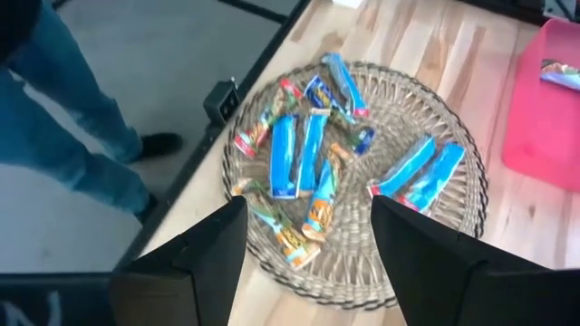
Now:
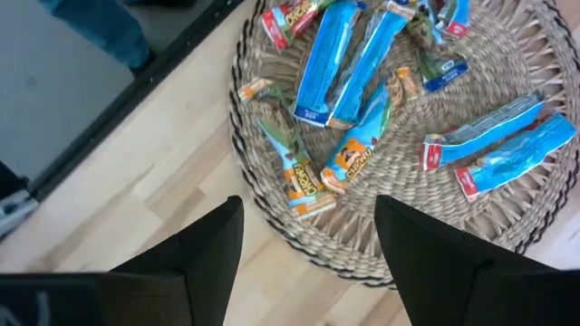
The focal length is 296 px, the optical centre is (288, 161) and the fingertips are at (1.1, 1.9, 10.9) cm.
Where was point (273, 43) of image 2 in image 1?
[246, 154]
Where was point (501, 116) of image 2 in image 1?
[410, 155]
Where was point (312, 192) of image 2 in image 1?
[299, 245]
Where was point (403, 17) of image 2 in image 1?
[324, 115]
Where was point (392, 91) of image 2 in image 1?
[332, 161]
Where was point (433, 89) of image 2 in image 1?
[361, 151]
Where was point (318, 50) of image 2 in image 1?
[276, 150]
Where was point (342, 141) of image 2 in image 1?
[310, 203]
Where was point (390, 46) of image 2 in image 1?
[322, 134]
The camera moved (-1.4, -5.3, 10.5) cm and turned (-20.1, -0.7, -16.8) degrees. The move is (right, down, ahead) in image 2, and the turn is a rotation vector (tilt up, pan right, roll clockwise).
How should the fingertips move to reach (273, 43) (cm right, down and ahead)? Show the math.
In image 1: (246, 154)
Lens distortion: small, but the parallax is too slight for a reliable depth
Estimated depth ≈ 27.8 cm
Right of the camera = (x - centre x) * depth / focal length = (273 - 288) * 27.8 / 296 = -1.4 cm
Down from the camera = (y - centre y) * depth / focal length = (43 - 161) * 27.8 / 296 = -11.1 cm
Offset = (right, down, depth) - fingertips = (-1.4, -11.1, 27.8) - (1.1, 1.9, 10.9) = (-2.5, -13.0, 16.9) cm
Between the fingers? no
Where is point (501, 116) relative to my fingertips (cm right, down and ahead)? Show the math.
In image 1: (410, 155)
Lens distortion: small
With the camera's turn undone = (410, 155) rotated by (20.1, 0.7, 16.8) degrees = (432, 87)
Shift in x = 432 - 501 = -69 px
Pixels from centre = 432 - 288 = 144 px
Depth = (focal length * move right - pixels from centre * move ahead) / shift = (296 * (-1.4) - 144 * 10.5) / (-69) = (-414.4 - 1512) / (-69) = -1926.4 / (-69) = 27.9 cm
Right of the camera ≈ 20.5 cm
Down from the camera ≈ -4.3 cm
Offset = (right, down, depth) - fingertips = (20.5, -4.3, 27.9) - (1.1, 1.9, 10.9) = (19.4, -6.2, 17.0) cm
Between the fingers? no
